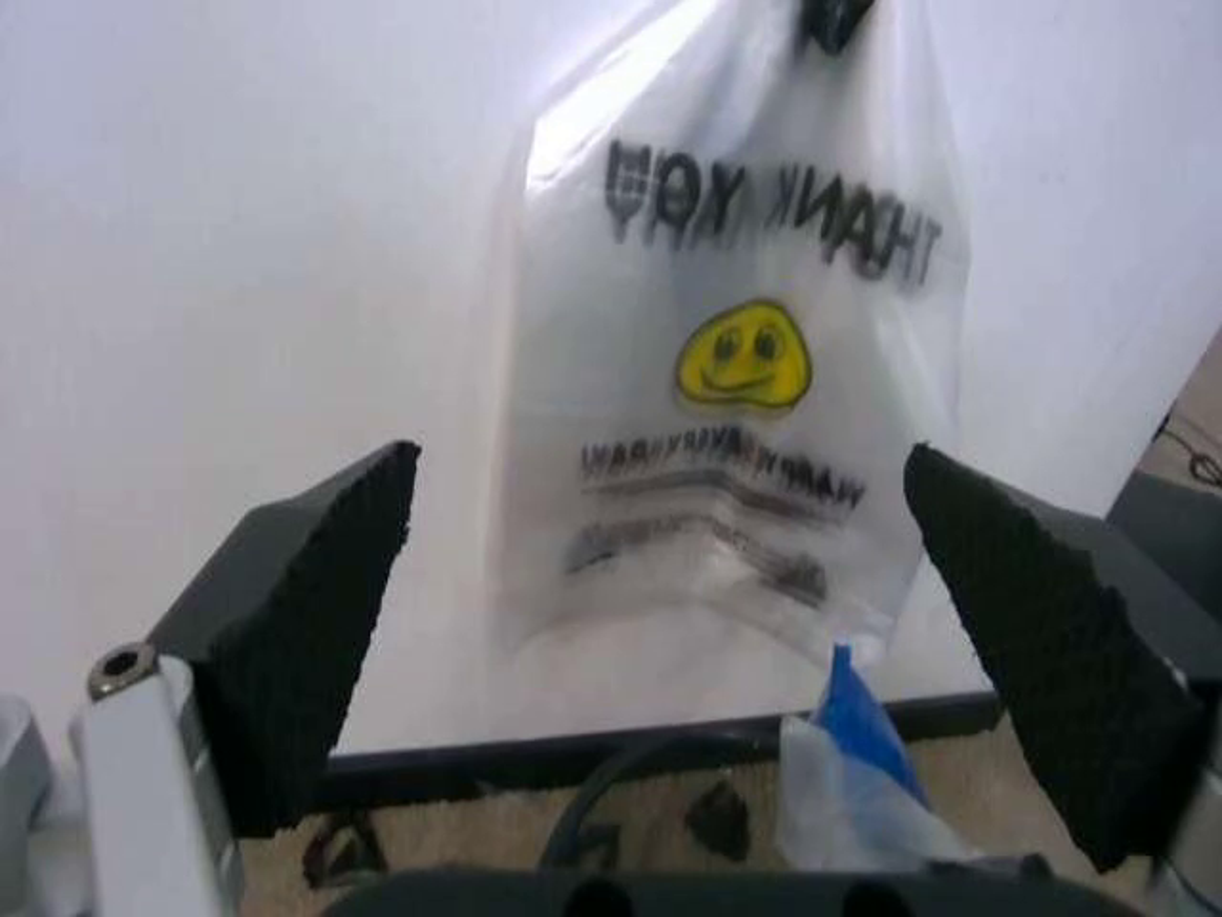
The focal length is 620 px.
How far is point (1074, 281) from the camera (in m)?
0.50
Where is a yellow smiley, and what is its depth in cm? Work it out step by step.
Position in the image: (745, 358)
Opposite edges: (680, 354), (808, 354)
Size in the image = 808 − 680 = 128 px
True size ≈ 8.9 cm
Depth = focal length × true size ÷ size in the image = 620 × 8.9 ÷ 128 = 43.1 cm
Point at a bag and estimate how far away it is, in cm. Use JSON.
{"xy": [739, 247], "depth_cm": 37.7}
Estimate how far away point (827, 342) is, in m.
0.41
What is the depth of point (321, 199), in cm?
32.8
